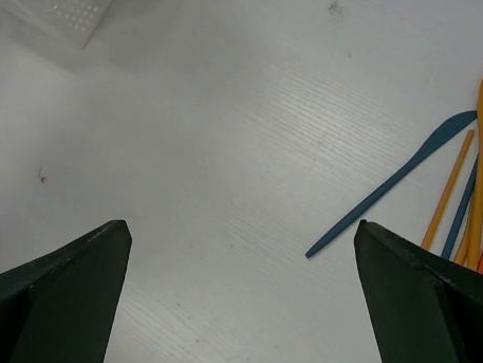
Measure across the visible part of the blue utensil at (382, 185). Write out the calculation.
True size: about 17.3 cm
Opposite edges: (310, 247), (470, 111)
Size in pixels = sqrt((470 - 310)^2 + (247 - 111)^2) = 210 px
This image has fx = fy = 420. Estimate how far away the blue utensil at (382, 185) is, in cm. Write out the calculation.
Depth = focal length * true size / size in pixels = 420 * 17.3 / 210 = 34.6 cm
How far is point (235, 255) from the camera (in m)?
0.374
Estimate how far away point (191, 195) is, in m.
0.400
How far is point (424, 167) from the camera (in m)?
0.343
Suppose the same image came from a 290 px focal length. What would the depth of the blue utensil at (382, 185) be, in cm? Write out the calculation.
Depth = focal length * true size / size in pixels = 290 * 17.3 / 210 = 23.9 cm
